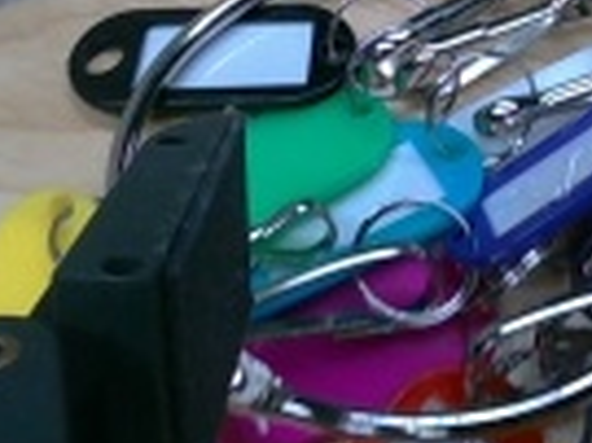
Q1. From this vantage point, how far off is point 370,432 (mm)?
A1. 120 millimeters.

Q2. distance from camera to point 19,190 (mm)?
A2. 154 millimeters.

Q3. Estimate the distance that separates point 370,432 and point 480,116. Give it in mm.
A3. 55 millimeters.

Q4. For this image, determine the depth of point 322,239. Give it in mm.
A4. 137 millimeters.

